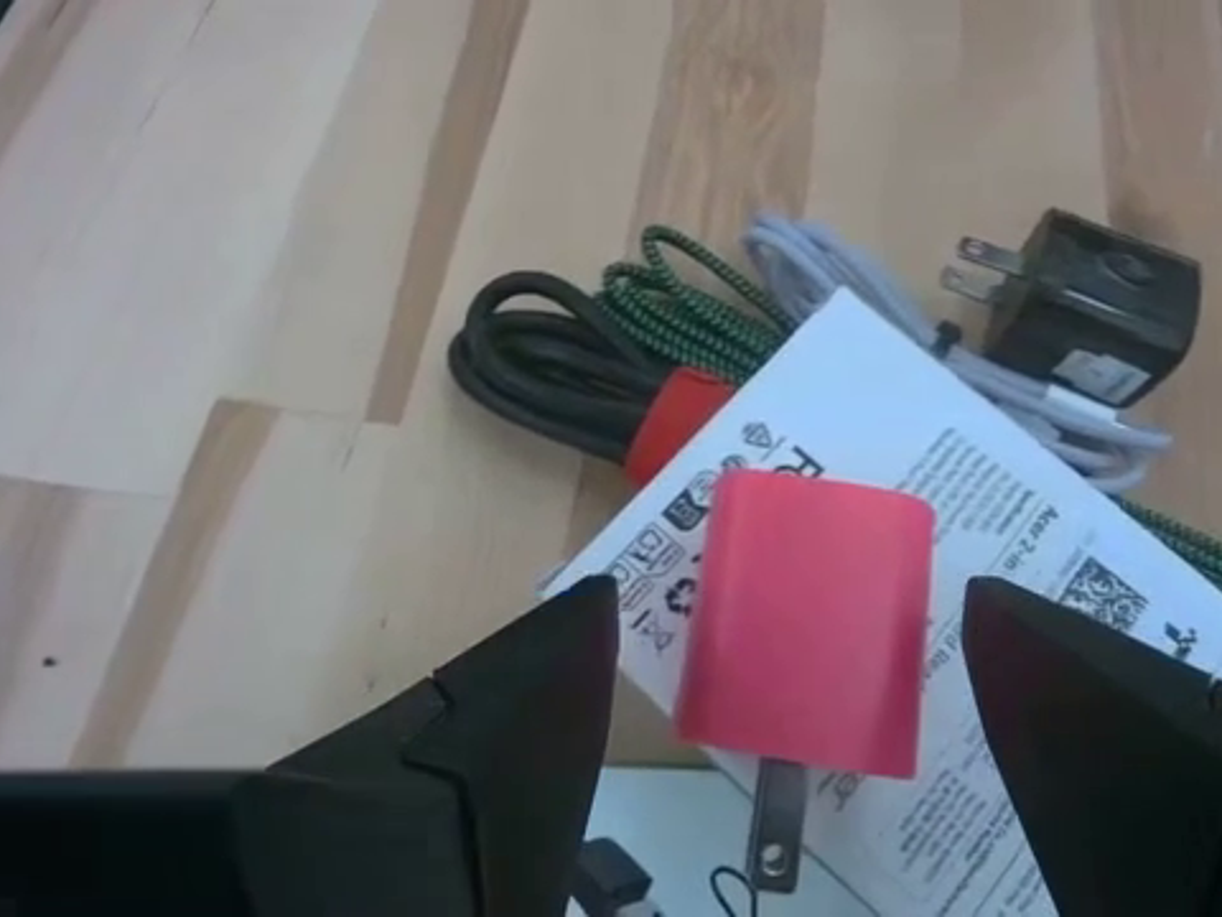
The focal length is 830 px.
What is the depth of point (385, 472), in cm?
19.0
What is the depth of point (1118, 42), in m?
0.265
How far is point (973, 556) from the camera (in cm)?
14.9
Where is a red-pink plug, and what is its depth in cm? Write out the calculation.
Pixel: (800, 625)
Edges: (684, 673), (917, 694)
Span in pixels = sqrt((917 - 684)**2 + (694 - 673)**2) = 234 px
True span ~ 3.1 cm
Depth = focal length * true span / span in pixels = 830 * 3.1 / 234 = 11.0 cm
